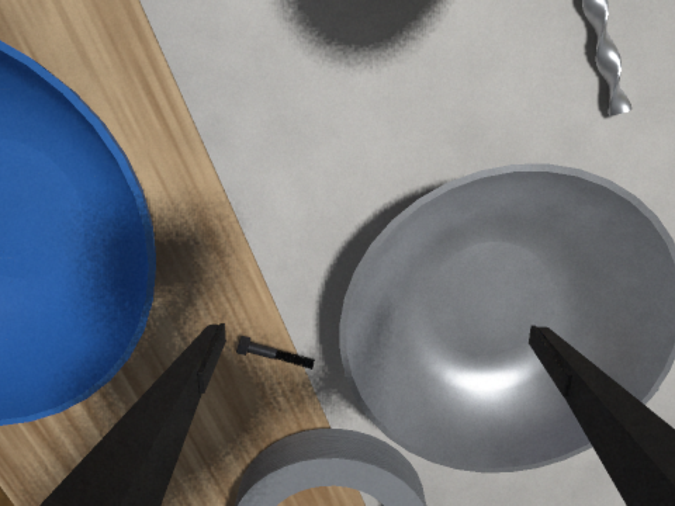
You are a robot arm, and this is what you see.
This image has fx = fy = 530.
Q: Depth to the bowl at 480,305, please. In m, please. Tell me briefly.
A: Along the camera's viewing axis, the bowl at 480,305 is 0.267m out.
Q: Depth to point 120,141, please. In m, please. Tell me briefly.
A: Along the camera's viewing axis, point 120,141 is 0.245m out.
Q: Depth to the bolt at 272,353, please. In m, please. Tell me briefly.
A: Along the camera's viewing axis, the bolt at 272,353 is 0.272m out.
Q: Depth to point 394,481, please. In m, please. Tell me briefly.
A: Along the camera's viewing axis, point 394,481 is 0.280m out.
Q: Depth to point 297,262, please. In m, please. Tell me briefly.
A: Along the camera's viewing axis, point 297,262 is 0.263m out.
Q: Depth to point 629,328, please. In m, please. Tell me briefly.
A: Along the camera's viewing axis, point 629,328 is 0.252m out.
